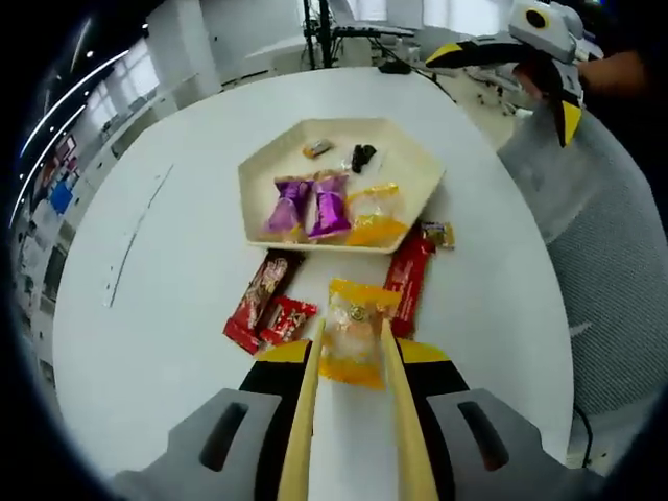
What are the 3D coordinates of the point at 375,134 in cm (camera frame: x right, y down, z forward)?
(3.2, -14.9, 26.3)

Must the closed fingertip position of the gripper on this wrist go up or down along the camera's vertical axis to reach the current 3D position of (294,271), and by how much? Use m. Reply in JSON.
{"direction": "up", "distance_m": 0.030}

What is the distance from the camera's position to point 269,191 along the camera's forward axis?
0.230 meters

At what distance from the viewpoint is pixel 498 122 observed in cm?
175.7

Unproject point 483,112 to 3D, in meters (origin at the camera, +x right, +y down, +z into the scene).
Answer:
(1.550, -1.574, 1.864)

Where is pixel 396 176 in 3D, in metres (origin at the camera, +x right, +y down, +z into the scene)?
(0.050, -0.077, 0.231)

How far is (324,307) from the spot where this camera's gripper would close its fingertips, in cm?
4.8

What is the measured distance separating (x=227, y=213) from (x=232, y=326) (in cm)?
13.6

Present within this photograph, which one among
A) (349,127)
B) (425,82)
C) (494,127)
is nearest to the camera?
(349,127)

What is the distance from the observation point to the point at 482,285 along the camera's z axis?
6.62 inches

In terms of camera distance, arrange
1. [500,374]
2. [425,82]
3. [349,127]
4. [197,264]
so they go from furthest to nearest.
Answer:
[425,82]
[349,127]
[197,264]
[500,374]

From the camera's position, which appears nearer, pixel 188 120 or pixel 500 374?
pixel 500 374

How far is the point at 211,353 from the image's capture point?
5.84 inches

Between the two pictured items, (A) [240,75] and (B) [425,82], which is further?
(A) [240,75]

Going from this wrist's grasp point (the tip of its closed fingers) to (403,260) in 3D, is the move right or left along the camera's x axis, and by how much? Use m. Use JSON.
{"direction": "right", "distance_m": 0.044}

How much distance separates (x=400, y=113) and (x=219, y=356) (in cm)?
41.9

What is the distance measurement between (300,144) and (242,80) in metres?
5.000

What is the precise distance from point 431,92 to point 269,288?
1.689ft

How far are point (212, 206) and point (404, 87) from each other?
469 mm

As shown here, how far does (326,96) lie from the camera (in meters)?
0.380

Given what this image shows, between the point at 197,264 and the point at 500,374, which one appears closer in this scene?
the point at 500,374

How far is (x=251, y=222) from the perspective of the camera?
0.184 metres

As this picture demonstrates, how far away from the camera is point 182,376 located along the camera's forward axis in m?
0.134

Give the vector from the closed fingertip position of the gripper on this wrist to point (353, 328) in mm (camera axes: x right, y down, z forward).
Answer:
(4, 1, 10)

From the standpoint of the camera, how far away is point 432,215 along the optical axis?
208 mm

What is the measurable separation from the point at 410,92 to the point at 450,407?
20.58 inches

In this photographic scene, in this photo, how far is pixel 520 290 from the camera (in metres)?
0.161
